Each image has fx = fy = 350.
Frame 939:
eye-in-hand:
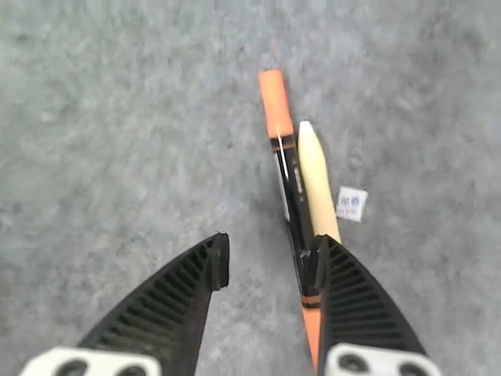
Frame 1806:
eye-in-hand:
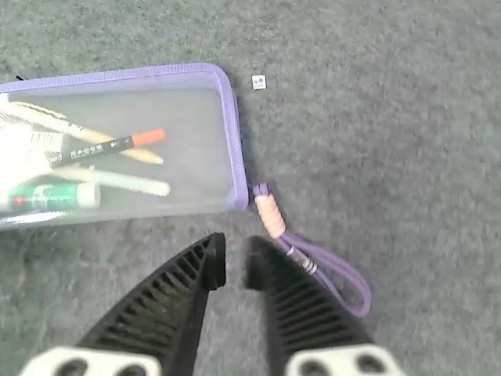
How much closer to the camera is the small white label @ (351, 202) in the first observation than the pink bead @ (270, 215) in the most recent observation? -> 135 millimetres.
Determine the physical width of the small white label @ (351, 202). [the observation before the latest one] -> 13 millimetres.
